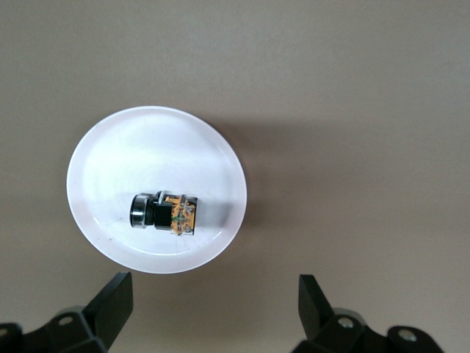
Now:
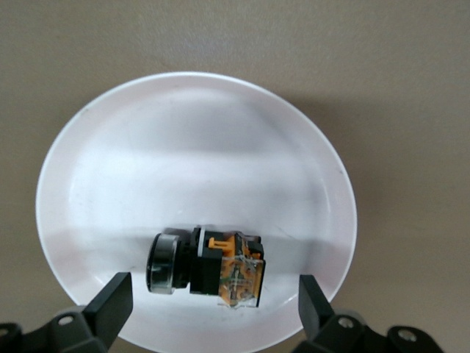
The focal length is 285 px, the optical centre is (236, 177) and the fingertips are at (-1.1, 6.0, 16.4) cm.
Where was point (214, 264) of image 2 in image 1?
[167, 209]
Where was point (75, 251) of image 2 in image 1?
[86, 206]
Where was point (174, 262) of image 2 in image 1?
[145, 209]
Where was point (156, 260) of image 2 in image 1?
[135, 208]
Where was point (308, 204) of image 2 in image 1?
[223, 179]
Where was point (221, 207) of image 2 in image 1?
[173, 180]
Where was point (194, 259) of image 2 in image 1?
[156, 206]
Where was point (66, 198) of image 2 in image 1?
[82, 174]
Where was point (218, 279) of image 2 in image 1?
[170, 217]
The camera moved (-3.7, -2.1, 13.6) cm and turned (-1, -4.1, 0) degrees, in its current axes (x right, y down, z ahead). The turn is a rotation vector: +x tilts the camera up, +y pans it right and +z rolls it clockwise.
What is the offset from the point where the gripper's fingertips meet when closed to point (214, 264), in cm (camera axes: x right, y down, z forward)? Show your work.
Same point in image 1: (167, 209)
Lens distortion: small
Corrected for the turn = (167, 209) rotated by (1, 4.1, 0) degrees = (188, 204)
Disparity in y = 204 − 264 = -60 px
Pixels from centre = 204 − 177 = 27 px
Depth = (focal length × move down − pixels from centre × move ahead) ÷ disparity = (285 × (-2.1) − 27 × 13.6) ÷ (-60) = (-598.5 − 367.2) ÷ (-60) = -965.7 ÷ (-60) = 16.1 cm
Right of the camera = (x − centre x) × depth ÷ focal length = (214 − 236) × 16.1 ÷ 285 = -1.2 cm
Down from the camera = (y − centre y) × depth ÷ focal length = (264 − 177) × 16.1 ÷ 285 = 4.9 cm
Offset = (right, down, depth) − fingertips = (-1.2, 4.9, 16.1) − (-1.1, 6.0, 16.4) = (-0.1, -1.1, -0.3) cm
Between the fingers? maybe
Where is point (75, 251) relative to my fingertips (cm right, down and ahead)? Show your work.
Same point in image 1: (86, 206)
Lens distortion: small
Corrected for the turn = (86, 206) rotated by (1, 4.1, 0) degrees = (111, 200)
Disparity in y = 200 − 251 = -51 px
Pixels from centre = 200 − 177 = 23 px
Depth = (focal length × move down − pixels from centre × move ahead) ÷ disparity = (285 × (-2.1) − 23 × 13.6) ÷ (-51) = (-598.5 − 312.8) ÷ (-51) = -911.3 ÷ (-51) = 17.9 cm
Right of the camera ≈ -10.3 cm
Down from the camera ≈ 4.7 cm
Offset = (right, down, depth) − fingertips = (-10.3, 4.7, 17.9) − (-1.1, 6.0, 16.4) = (-9.2, -1.3, 1.5) cm
Between the fingers? no
